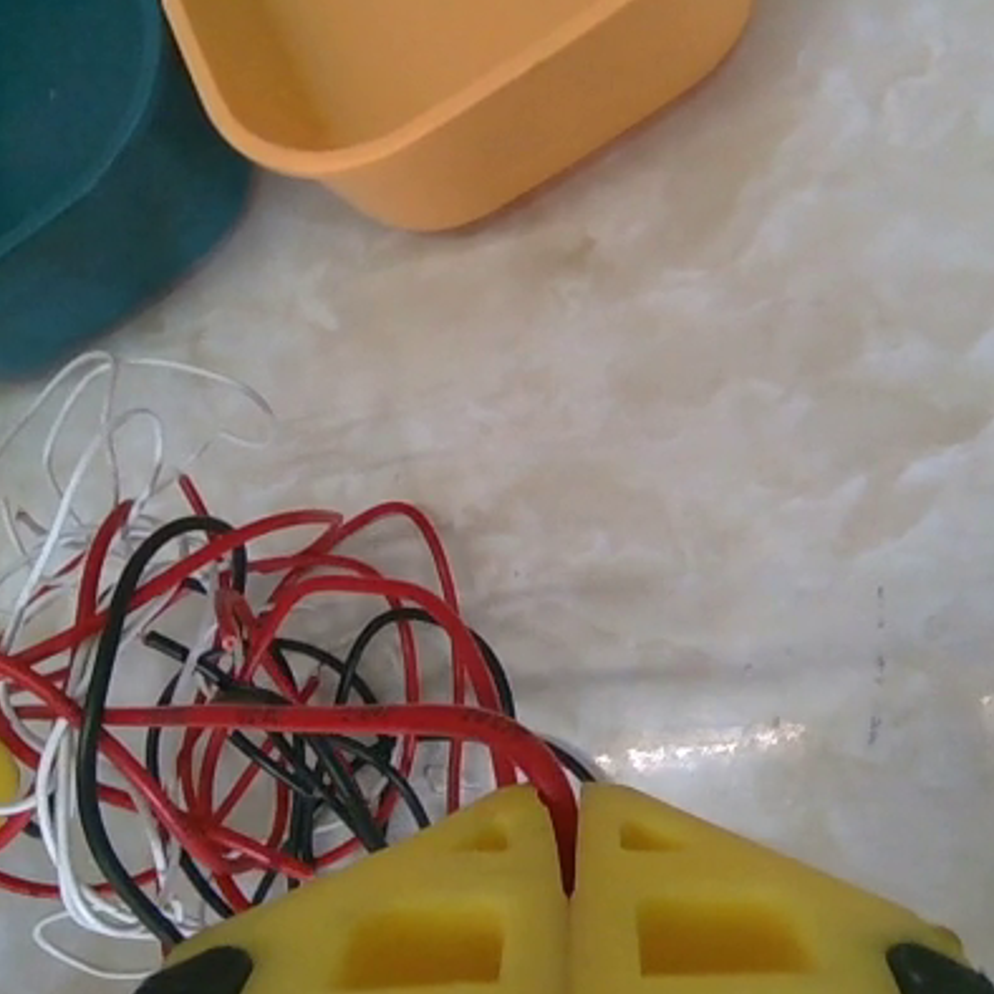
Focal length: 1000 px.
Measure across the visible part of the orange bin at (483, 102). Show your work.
True size ≈ 15.3 cm
Edge pixels: (177, 40), (735, 40)
Size in the image = 735 - 177 = 558 px
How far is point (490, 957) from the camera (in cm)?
6.9
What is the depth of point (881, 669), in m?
0.241
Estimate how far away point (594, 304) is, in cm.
28.8
